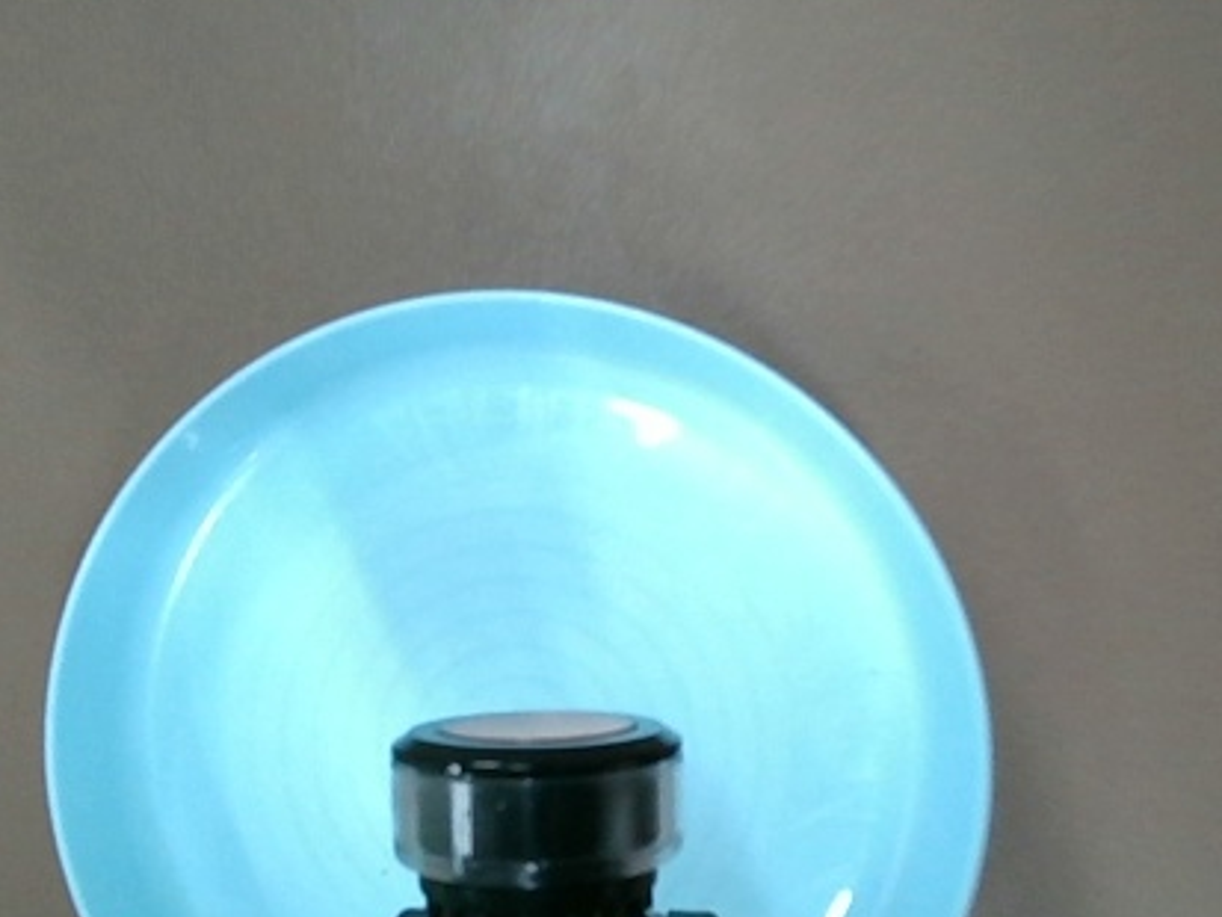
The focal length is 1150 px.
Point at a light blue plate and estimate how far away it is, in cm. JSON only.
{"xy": [457, 504], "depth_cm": 23.5}
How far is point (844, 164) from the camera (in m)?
0.23
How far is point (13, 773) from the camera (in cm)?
25.0
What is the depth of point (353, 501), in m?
0.23
